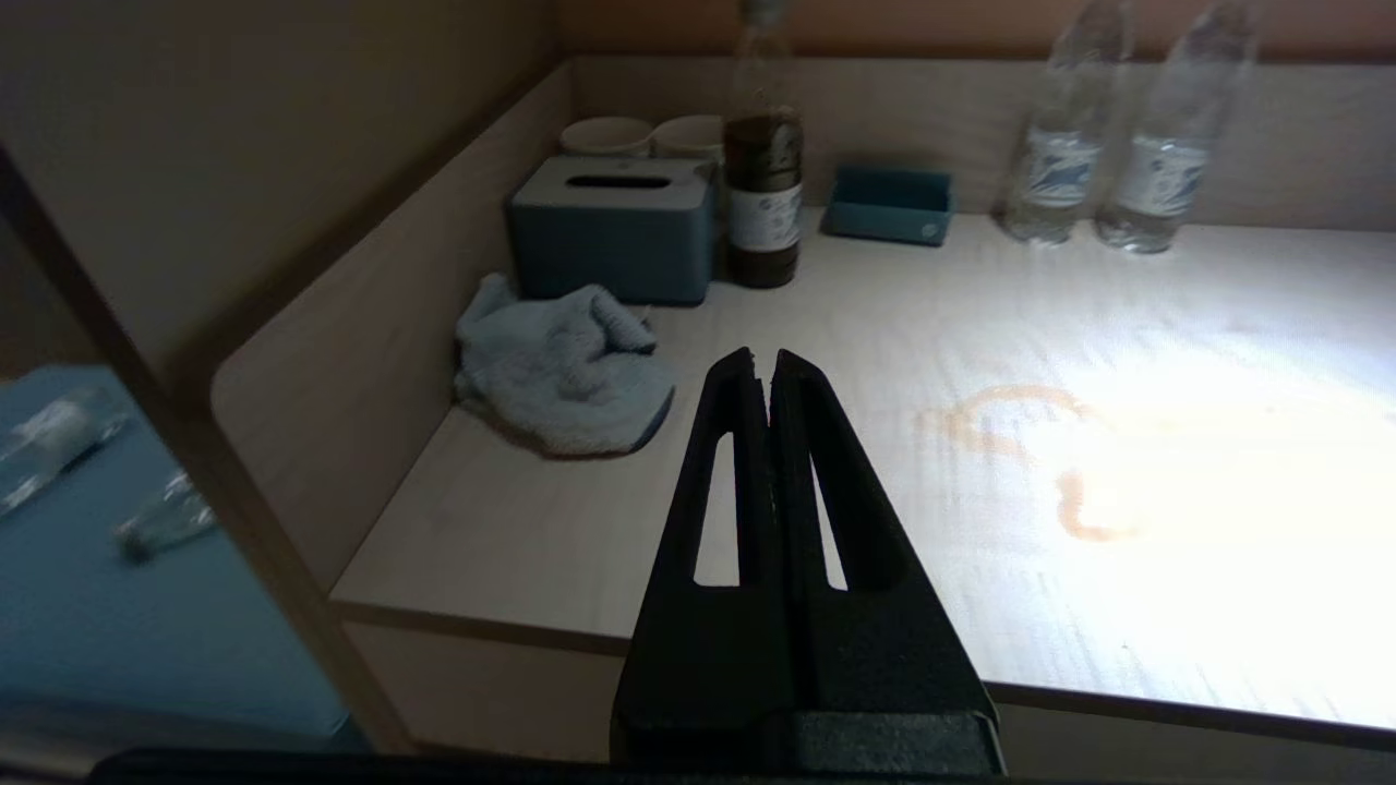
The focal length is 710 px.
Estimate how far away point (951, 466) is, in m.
0.454
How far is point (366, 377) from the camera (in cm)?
40.4
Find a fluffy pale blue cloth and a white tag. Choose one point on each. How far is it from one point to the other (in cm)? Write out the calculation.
Fluffy pale blue cloth: at (564, 377), depth: about 48.8 cm
White tag: at (763, 225), depth: about 57.8 cm
Offset across the image: about 19.3 cm
Depth offset = 57.8 - 48.8 = 9.0 cm
Total distance = sqrt(offset across the image^2 + depth offset^2) = sqrt(19.3^2 + 9.0^2) = 21.3 cm
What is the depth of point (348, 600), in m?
0.383
